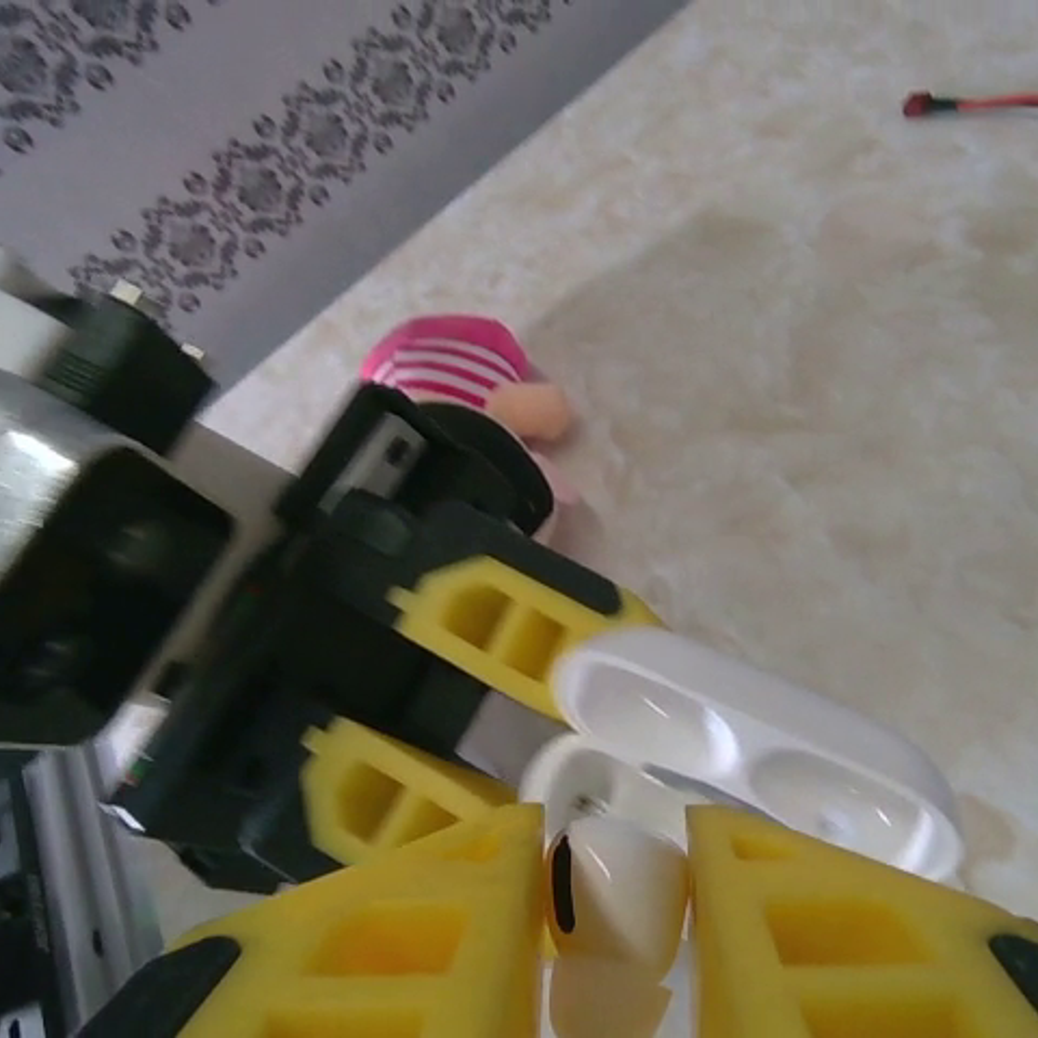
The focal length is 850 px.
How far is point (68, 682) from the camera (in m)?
0.114
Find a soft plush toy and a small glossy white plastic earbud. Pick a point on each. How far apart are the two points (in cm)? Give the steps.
Soft plush toy: at (453, 357), depth ≈ 40.9 cm
Small glossy white plastic earbud: at (617, 876), depth ≈ 8.3 cm
Gap across the image ≈ 13.9 cm
Depth gap = 40.9 - 8.3 = 32.6 cm
Straight-line distance = sqrt(gap across the image^2 + depth gap^2) = sqrt(13.9^2 + 32.6^2) = 35.4 cm
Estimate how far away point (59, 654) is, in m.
0.110
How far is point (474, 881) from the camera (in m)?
0.073
